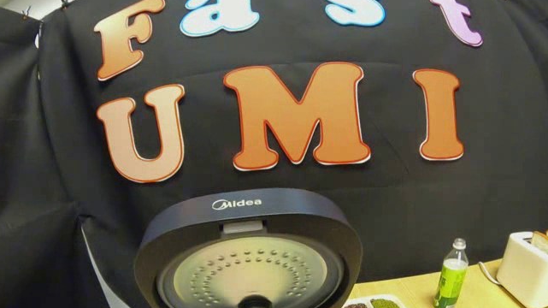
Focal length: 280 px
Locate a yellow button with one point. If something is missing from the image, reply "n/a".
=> n/a
what is distance of pixel (363, 109) to the camera
(in cm)
=> 69.9 centimetres
Depth estimate for the green-labelled bottle, please. (in cm)
If something is missing from the image, reply "n/a".
=> 44.7 centimetres
